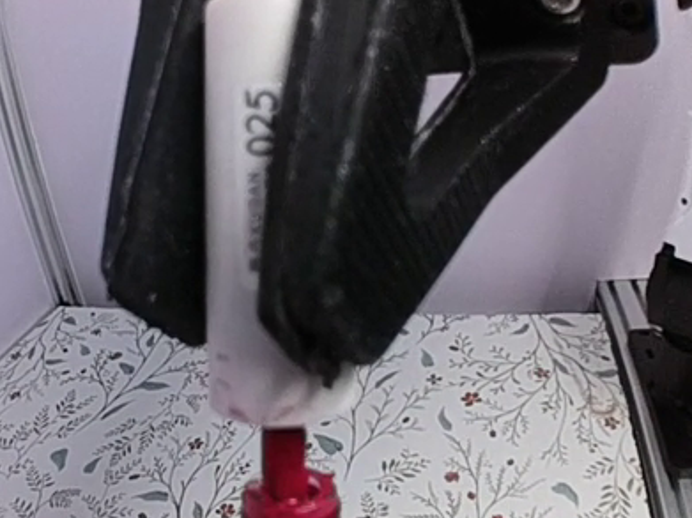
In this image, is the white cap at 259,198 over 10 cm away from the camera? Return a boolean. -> False
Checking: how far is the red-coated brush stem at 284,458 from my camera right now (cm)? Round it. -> 7 cm.
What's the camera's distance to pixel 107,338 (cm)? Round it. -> 69 cm.
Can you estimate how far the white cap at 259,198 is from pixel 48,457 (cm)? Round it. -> 56 cm.
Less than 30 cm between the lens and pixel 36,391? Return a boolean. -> False
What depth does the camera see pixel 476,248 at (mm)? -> 697 mm.
